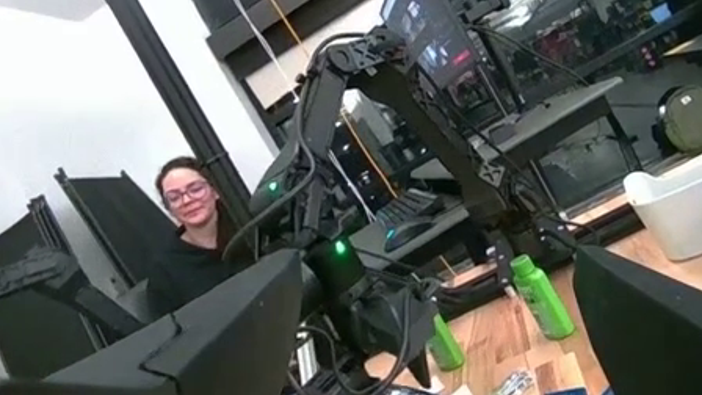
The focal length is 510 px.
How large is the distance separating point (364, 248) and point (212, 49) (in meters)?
2.886

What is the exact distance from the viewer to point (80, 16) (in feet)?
10.758

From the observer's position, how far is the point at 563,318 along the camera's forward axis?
538 mm

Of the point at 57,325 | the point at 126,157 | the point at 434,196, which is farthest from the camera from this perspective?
the point at 126,157

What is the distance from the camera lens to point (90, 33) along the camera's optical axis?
3.226 m

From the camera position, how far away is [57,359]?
2.491 m

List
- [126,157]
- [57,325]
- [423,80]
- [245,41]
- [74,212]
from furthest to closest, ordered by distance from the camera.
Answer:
1. [245,41]
2. [126,157]
3. [74,212]
4. [57,325]
5. [423,80]

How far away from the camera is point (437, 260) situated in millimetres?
1143

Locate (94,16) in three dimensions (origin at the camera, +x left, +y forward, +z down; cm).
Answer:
(157.8, 326.6, -112.4)

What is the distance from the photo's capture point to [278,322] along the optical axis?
92 millimetres

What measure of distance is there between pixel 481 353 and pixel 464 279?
256mm

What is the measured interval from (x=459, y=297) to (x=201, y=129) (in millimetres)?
461

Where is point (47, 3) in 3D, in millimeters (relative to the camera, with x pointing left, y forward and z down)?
(1781, 3132, -1145)

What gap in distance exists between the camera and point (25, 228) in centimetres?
275.5

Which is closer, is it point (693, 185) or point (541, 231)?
point (693, 185)

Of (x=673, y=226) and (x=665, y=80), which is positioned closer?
(x=673, y=226)

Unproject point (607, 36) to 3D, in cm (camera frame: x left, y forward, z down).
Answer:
(-178.6, 335.2, -111.9)

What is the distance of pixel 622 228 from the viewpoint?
68.6cm

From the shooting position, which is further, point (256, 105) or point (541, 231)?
point (256, 105)

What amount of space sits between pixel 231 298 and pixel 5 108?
3.461 meters

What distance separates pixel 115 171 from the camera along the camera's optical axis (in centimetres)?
315.1

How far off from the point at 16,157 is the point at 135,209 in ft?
2.272

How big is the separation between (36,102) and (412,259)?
9.135 ft
